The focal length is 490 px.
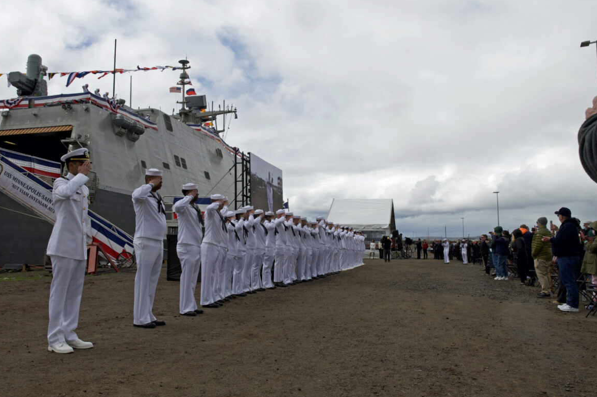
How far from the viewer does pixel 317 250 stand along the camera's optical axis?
17541 mm

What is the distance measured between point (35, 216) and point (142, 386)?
12.0 meters

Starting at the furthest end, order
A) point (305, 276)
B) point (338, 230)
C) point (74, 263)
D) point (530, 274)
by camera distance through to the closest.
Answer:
1. point (338, 230)
2. point (305, 276)
3. point (530, 274)
4. point (74, 263)

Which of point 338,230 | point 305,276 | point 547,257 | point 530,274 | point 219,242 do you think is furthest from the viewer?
point 338,230

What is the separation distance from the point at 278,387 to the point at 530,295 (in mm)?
8738

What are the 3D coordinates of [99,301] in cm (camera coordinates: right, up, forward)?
(-330, -172, 814)

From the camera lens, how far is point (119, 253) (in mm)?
14249

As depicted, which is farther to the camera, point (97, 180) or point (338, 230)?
point (338, 230)

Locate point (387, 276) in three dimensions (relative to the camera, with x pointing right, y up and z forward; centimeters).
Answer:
(288, -253, 1609)

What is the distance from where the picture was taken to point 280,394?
3.37 metres

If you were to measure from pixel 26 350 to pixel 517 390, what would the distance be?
4.22 m

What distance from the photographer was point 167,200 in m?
16.7

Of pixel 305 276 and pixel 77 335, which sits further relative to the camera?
pixel 305 276

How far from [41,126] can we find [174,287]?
8539 mm

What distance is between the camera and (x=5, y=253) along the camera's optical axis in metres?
13.1

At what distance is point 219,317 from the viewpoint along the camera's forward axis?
7059 mm

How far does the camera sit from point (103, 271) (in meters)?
14.8

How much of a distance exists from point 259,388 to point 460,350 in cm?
226

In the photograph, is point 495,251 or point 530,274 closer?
point 530,274

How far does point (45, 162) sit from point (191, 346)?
469 inches

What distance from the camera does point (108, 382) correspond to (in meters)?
3.59

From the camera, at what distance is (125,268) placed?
617 inches

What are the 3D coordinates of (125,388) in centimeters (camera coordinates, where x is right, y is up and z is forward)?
(-121, -133, 346)
